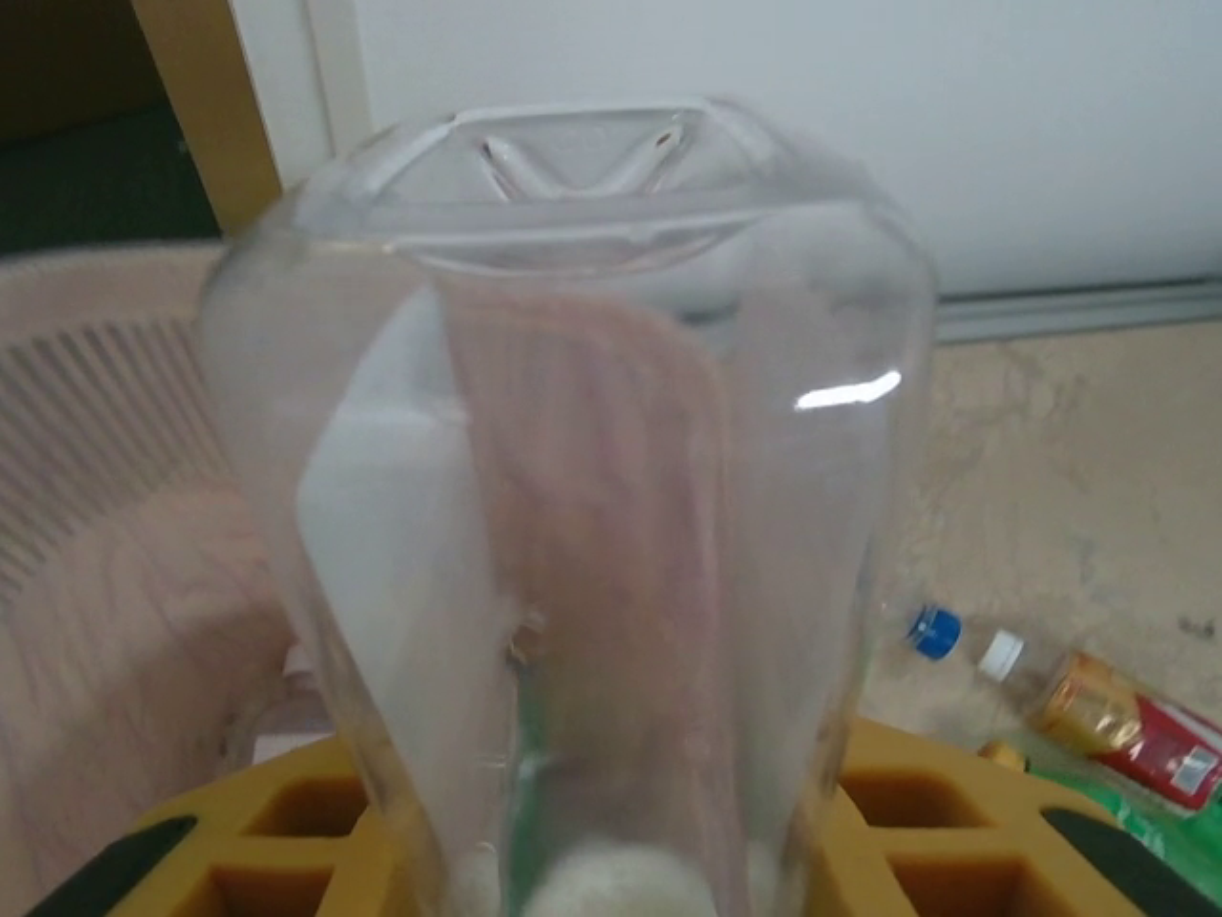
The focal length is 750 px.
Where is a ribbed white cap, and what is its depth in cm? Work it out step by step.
Location: (1007, 644)
Edge pixels: (988, 677), (1013, 634)
Apparent size = sqrt((1013 - 988)^2 + (677 - 634)^2) = 50 px
Physical size ≈ 3.2 cm
Depth = focal length * physical size / apparent size = 750 * 3.2 / 50 = 48.0 cm
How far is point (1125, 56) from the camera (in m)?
0.538
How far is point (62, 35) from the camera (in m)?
1.342
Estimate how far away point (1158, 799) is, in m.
0.433
